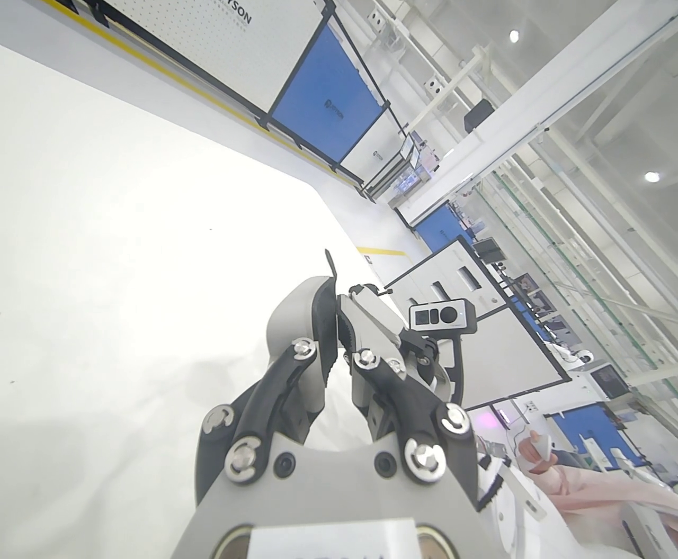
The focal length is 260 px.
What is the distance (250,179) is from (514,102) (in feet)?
12.298

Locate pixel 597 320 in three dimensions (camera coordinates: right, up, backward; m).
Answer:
(4.303, -0.414, -3.832)

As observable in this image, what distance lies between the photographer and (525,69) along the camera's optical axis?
123.28 inches

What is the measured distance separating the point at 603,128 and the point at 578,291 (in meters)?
2.397

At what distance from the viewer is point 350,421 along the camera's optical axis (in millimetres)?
308

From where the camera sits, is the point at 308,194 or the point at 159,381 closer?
the point at 159,381

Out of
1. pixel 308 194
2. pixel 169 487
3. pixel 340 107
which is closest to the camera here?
pixel 169 487

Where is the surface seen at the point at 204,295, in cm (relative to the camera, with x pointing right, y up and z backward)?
(-14.1, -0.1, -25.4)

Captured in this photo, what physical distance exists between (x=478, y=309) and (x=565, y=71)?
3321mm

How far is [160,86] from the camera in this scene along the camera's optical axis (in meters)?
1.318

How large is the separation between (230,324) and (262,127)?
2431mm

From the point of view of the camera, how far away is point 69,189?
8.25 inches

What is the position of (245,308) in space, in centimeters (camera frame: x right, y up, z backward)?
(-10.8, -1.7, -28.5)

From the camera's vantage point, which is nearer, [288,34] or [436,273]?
[436,273]

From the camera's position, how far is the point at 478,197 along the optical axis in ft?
14.015

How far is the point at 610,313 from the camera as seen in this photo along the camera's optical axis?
145.55 inches

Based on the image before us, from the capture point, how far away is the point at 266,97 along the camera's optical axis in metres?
1.925

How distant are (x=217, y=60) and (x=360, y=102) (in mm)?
1339

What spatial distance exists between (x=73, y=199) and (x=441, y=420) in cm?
32.2

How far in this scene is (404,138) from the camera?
9.763 feet

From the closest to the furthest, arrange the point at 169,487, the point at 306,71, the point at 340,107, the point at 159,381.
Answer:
1. the point at 169,487
2. the point at 159,381
3. the point at 306,71
4. the point at 340,107

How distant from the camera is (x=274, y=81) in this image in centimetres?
185.1

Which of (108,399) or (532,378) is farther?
(532,378)
